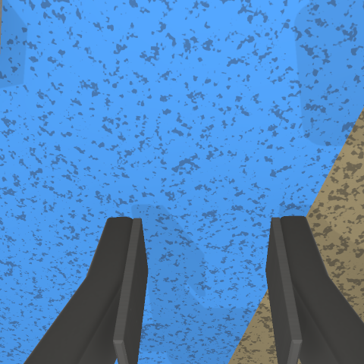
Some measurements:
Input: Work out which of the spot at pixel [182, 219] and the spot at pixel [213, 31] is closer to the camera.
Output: The spot at pixel [213, 31]
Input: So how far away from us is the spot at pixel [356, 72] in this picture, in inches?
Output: 4.3 inches
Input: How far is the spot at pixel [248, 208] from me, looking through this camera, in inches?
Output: 5.5 inches
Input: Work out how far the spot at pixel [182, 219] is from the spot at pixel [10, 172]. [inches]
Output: 2.1 inches
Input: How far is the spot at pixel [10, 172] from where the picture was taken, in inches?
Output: 5.3 inches
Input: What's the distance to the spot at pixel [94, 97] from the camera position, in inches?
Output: 4.6 inches
